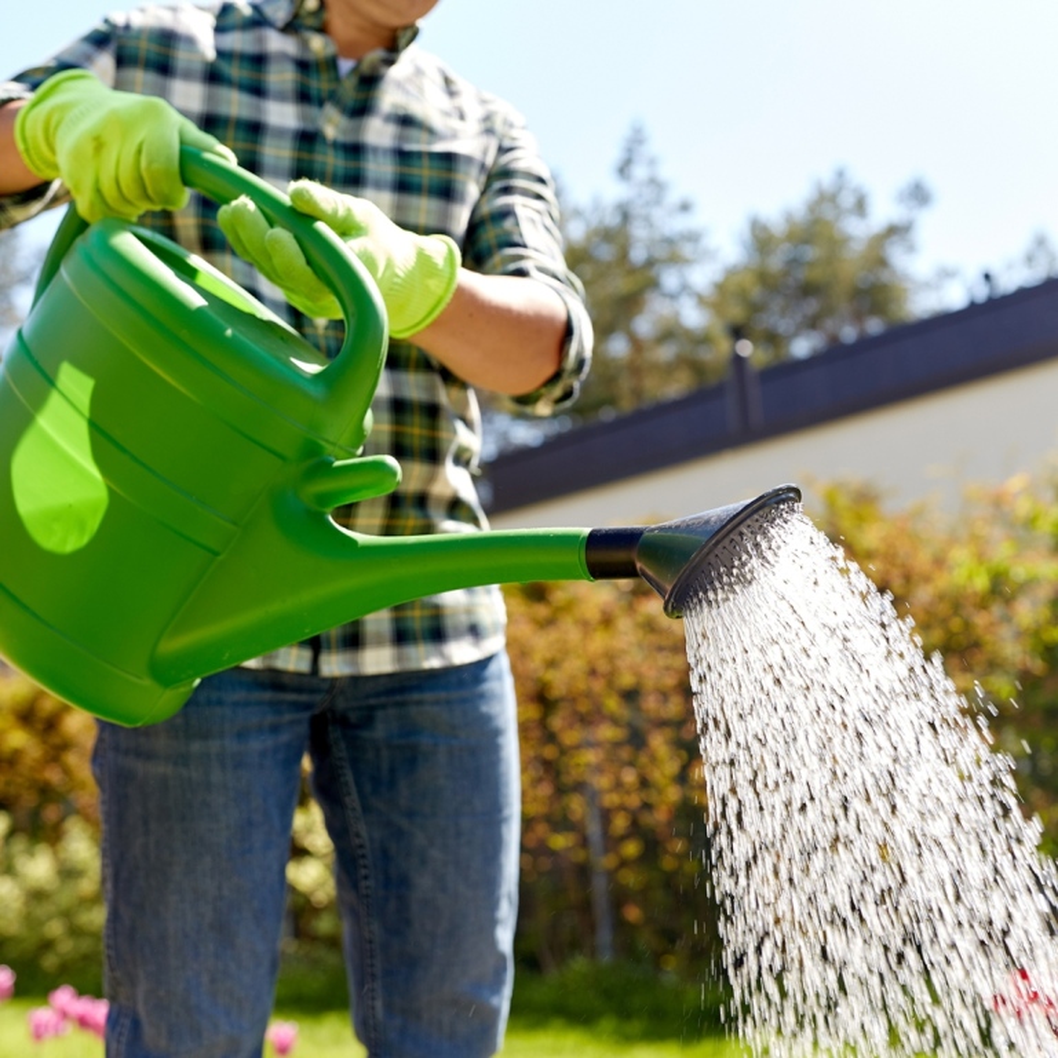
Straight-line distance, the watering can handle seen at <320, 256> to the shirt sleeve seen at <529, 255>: 0.40 m.
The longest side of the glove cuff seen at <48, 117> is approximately 0.09 m.
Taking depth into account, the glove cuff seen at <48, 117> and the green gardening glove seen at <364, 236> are 0.30 m apart.
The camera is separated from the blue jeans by 1.88 m.
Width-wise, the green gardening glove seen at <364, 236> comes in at 0.10 m.
